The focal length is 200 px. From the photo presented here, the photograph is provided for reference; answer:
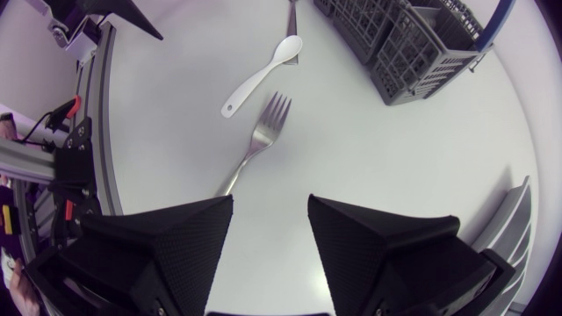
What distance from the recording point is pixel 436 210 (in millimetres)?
174

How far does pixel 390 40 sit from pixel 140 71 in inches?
13.36

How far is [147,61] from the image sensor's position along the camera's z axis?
0.827ft

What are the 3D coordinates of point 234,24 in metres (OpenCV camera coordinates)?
(-0.058, -0.184, 0.251)

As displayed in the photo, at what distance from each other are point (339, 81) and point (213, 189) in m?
0.187

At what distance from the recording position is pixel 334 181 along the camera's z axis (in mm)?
193

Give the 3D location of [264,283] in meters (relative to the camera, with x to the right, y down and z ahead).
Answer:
(-0.009, 0.141, 0.174)

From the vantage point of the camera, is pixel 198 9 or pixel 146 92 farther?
pixel 198 9

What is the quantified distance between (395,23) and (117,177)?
1.205 feet

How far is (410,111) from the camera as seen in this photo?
0.203m

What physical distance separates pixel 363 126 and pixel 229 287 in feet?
0.753

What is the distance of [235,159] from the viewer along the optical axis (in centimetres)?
20.6

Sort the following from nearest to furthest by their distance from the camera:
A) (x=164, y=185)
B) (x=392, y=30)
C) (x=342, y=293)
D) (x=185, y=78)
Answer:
(x=342, y=293)
(x=392, y=30)
(x=164, y=185)
(x=185, y=78)

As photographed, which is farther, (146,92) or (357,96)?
(146,92)

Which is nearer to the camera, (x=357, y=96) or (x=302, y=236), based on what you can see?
(x=302, y=236)

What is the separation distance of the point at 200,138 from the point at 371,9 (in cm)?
23.0

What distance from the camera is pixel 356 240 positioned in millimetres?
63

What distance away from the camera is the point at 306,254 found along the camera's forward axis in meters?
0.179

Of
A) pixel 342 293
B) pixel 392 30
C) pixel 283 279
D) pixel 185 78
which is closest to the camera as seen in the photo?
pixel 342 293

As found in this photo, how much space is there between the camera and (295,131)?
0.208m

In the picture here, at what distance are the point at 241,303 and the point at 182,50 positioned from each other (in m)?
0.340

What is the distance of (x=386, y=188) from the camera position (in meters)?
0.187

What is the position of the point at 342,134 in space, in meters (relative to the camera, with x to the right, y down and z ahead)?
(0.074, -0.014, 0.203)
